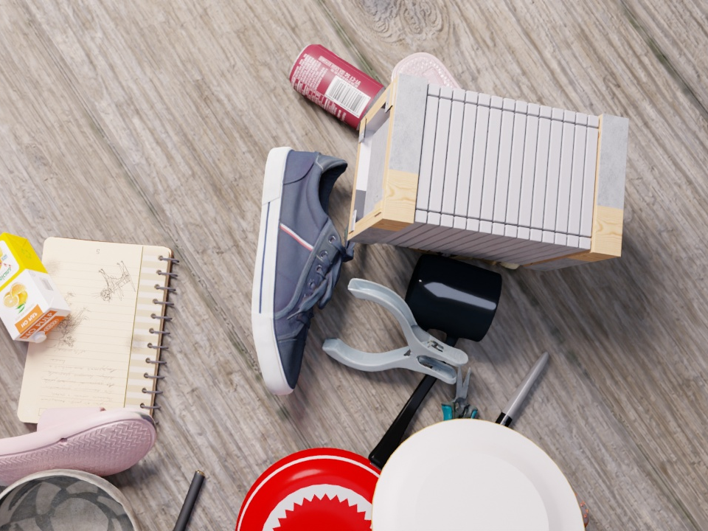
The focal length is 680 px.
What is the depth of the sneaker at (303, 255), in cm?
79.1
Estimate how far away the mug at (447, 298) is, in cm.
80.1
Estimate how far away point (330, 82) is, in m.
0.809
